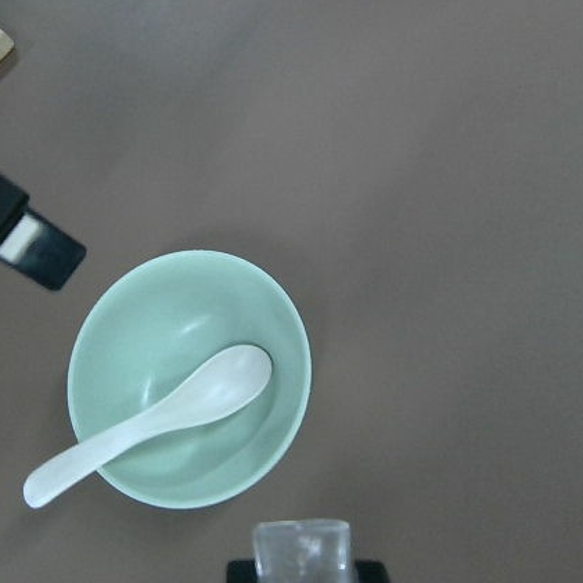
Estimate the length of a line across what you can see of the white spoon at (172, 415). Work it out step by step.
Actual size ≈ 14.7 cm
Edges: (30, 506), (268, 356)
Size in pixels = √((268 − 30)² + (506 − 356)²) = 281 px
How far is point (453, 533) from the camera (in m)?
0.327
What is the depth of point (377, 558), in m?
0.330
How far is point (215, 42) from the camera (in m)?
0.486
